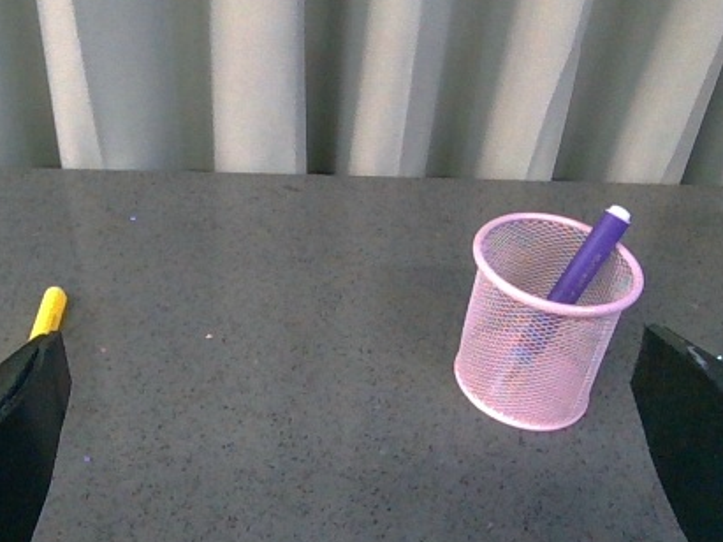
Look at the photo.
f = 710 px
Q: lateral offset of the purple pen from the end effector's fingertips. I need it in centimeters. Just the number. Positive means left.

-17.6

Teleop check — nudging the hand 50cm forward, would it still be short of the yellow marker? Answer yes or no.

no

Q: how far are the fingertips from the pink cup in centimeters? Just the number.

31.1

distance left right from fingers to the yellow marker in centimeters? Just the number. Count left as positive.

15.9

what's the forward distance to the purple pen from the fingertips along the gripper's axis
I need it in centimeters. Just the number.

25.1

